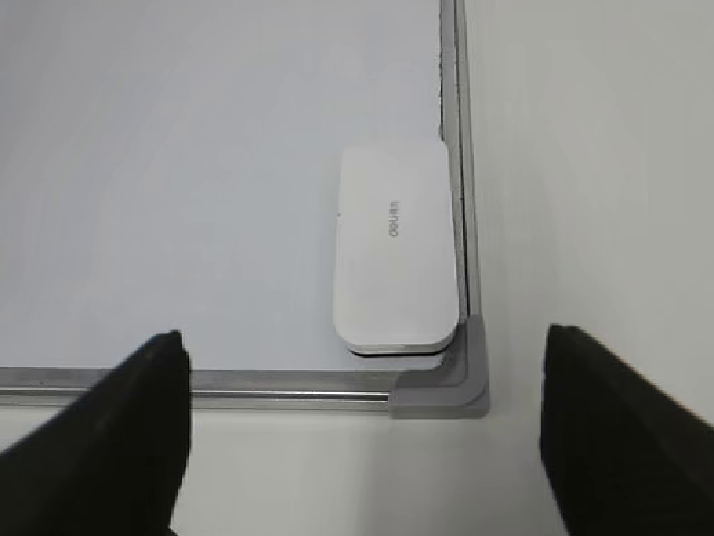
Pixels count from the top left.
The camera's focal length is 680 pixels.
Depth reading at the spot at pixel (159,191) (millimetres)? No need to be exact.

426 mm or so.

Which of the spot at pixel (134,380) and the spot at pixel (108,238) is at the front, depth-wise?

It looks like the spot at pixel (134,380) is nearer.

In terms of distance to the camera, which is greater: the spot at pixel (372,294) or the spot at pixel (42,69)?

The spot at pixel (42,69) is further.

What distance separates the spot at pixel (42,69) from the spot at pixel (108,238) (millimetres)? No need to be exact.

About 170 mm apart.

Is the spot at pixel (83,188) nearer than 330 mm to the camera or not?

no

